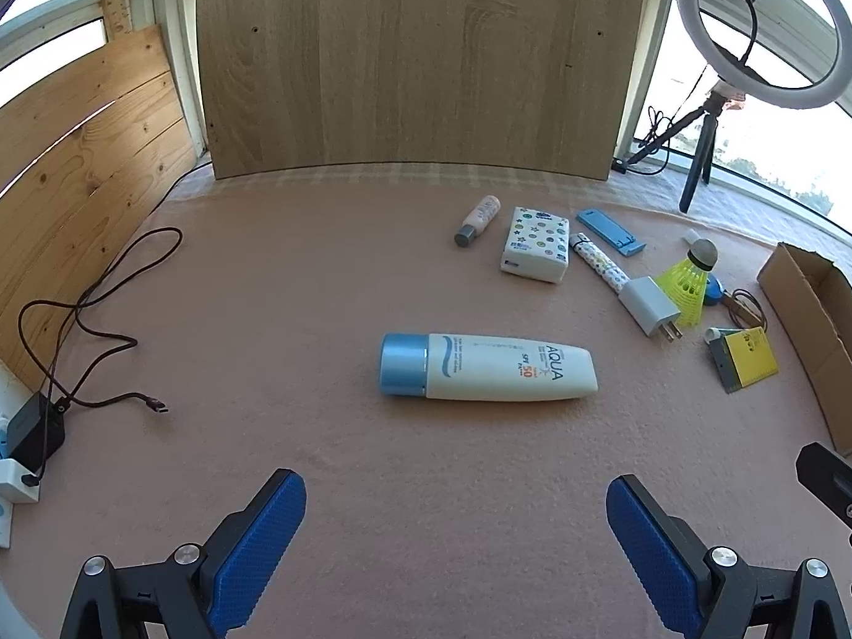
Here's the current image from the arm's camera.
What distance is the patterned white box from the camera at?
329mm
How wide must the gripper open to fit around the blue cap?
31mm
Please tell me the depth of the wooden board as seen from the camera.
364mm
